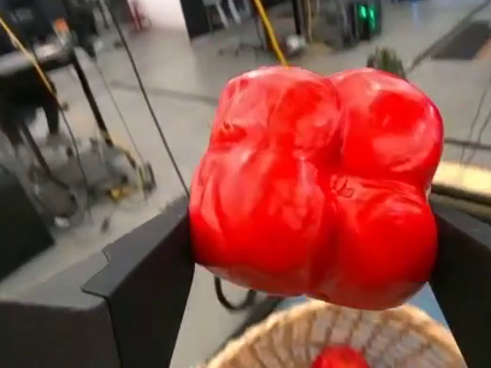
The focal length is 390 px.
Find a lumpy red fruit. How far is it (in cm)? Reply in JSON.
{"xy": [317, 195], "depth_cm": 8.5}
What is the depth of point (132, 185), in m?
2.79
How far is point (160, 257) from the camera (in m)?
0.08
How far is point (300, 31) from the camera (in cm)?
494.6
